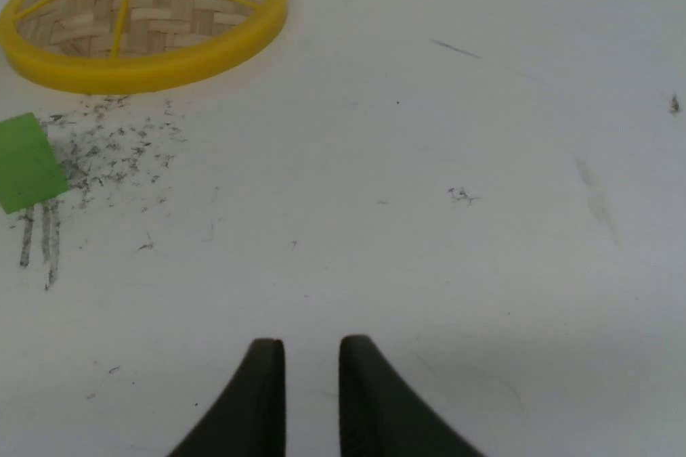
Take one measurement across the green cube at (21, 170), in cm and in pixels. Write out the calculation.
Real span ≈ 4.7 cm
Edges: (0, 122), (36, 203)
Span in the image = sqrt((36 - 0)^2 + (203 - 122)^2) = 89 px
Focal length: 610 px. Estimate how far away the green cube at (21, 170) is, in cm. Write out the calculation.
Distance from the camera = focal length * real span / span in the image = 610 * 4.7 / 89 = 32.2 cm
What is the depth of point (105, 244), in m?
0.314
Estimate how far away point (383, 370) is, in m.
0.098
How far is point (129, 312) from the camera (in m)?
0.281
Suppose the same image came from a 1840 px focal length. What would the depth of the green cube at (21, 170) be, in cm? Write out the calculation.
Distance from the camera = focal length * real span / span in the image = 1840 * 4.7 / 89 = 97.2 cm
